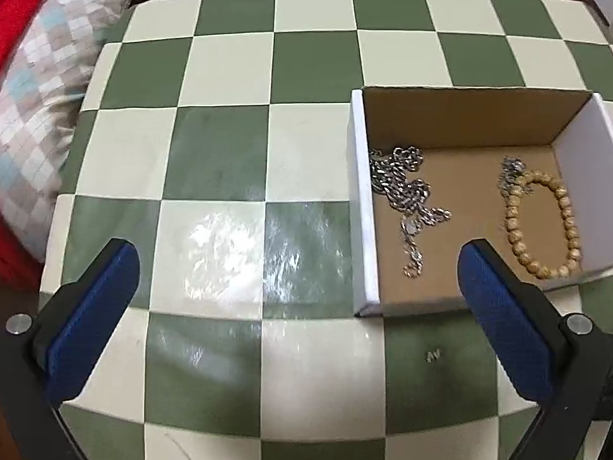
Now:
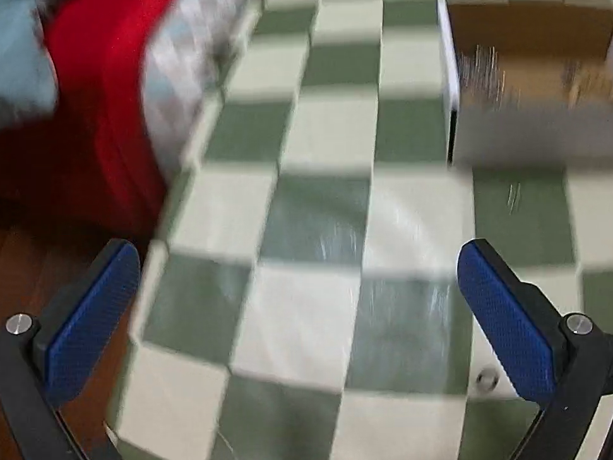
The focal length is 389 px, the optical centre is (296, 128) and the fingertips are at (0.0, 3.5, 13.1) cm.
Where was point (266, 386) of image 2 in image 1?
out of view
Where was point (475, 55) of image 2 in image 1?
[393, 157]
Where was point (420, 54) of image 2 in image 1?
[319, 119]
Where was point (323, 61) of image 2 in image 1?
[195, 136]
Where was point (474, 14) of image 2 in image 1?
[398, 102]
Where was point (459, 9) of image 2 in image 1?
[377, 95]
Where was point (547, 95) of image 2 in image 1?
[478, 201]
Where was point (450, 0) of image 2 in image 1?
[366, 80]
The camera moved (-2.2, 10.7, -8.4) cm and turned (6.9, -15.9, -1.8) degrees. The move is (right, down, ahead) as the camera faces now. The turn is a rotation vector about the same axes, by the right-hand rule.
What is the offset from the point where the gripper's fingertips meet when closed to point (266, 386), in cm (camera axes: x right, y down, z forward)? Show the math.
Same point in image 1: out of view, so can't triangulate
Depth ≈ 20.0 cm
Right of the camera ≈ -1.8 cm
Down from the camera ≈ 15.8 cm
From the fingertips = (right, down, depth) − fingertips = (-1.8, 15.8, 20.0) − (0.0, 3.5, 13.1) = (-1.8, 12.3, 6.9) cm
Between the fingers? no
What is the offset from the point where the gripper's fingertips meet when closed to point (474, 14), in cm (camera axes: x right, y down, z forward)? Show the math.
Same point in image 1: (398, 102)
Lens distortion: too large to triangulate
Depth ≈ 28.3 cm
Right of the camera ≈ 14.5 cm
Down from the camera ≈ -9.2 cm
From the fingertips = (right, down, depth) − fingertips = (14.5, -9.2, 28.3) − (0.0, 3.5, 13.1) = (14.5, -12.7, 15.2) cm
Between the fingers? no
